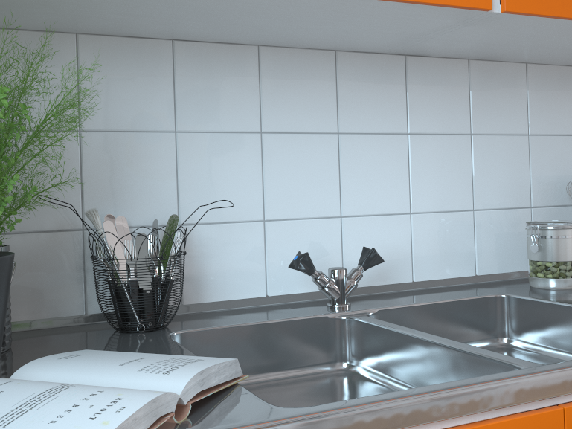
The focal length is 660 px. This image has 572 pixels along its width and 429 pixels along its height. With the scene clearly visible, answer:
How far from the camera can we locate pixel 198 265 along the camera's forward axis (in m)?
1.33

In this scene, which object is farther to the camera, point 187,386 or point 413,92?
point 413,92

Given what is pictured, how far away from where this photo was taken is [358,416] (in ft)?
2.33

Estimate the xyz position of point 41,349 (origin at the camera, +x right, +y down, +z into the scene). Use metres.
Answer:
(-0.38, 0.21, 1.02)

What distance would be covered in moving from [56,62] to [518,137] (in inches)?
44.5

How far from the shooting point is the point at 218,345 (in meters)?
1.17

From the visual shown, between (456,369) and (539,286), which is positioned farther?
(539,286)

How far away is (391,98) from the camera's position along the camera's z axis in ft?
5.01

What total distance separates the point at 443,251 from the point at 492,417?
82cm

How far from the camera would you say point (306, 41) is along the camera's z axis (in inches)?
53.9

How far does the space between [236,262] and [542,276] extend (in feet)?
2.26

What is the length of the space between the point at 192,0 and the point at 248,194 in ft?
1.47

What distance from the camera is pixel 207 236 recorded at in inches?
52.7

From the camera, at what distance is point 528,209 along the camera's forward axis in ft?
5.60

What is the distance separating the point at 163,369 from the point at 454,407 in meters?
0.33

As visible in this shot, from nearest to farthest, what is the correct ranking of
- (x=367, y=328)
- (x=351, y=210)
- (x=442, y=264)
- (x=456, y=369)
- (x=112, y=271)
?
(x=456, y=369) → (x=112, y=271) → (x=367, y=328) → (x=351, y=210) → (x=442, y=264)

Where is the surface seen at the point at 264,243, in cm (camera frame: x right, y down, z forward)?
(-5, 6, 139)

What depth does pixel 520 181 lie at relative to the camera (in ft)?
5.57

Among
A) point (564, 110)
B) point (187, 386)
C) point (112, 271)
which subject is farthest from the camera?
point (564, 110)

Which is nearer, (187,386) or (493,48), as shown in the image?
(187,386)

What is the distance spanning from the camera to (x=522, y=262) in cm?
170

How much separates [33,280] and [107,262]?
143 mm

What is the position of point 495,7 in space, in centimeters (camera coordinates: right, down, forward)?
(38, -38, 121)
